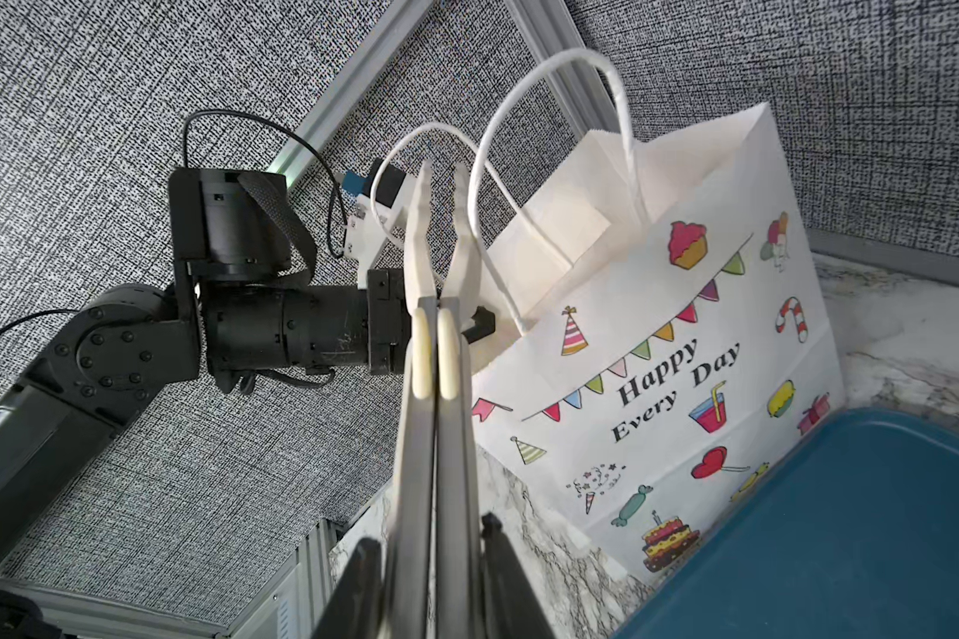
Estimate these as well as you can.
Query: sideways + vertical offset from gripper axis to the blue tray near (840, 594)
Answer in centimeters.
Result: right by 27.6 cm, down by 17.2 cm
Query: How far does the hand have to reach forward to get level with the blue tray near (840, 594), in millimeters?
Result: 104 mm
